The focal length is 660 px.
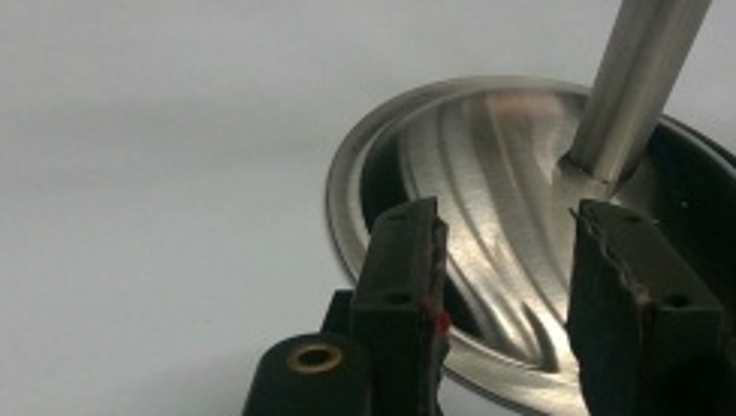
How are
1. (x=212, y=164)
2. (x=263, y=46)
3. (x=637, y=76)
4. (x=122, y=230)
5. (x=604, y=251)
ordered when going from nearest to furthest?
(x=604, y=251)
(x=637, y=76)
(x=122, y=230)
(x=212, y=164)
(x=263, y=46)

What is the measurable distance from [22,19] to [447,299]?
0.186 metres

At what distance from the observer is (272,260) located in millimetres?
169

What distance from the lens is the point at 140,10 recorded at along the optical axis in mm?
258

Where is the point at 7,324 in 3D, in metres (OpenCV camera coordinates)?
(-0.076, 0.025, 0.149)

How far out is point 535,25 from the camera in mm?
287

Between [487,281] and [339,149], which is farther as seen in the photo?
[339,149]

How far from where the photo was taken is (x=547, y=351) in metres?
0.149

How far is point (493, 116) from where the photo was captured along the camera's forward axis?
21.8 centimetres

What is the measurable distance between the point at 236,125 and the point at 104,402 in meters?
0.099

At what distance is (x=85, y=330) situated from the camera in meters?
0.149

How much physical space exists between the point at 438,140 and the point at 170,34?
110 mm

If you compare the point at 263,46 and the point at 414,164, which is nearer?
the point at 414,164

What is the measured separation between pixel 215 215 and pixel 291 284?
3.1 centimetres

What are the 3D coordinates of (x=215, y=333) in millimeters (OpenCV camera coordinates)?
(-34, 28, 150)

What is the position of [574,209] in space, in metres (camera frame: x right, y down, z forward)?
(0.059, 0.000, 0.183)

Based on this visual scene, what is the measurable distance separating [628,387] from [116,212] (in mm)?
141

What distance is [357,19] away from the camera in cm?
27.3

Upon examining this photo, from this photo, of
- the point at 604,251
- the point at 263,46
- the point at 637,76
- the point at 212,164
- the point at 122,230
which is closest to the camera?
the point at 604,251

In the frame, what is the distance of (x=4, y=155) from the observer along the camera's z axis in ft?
0.624

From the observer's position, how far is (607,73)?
6.05 inches

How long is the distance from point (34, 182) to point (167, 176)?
0.032 meters

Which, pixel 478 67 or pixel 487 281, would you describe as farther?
pixel 478 67
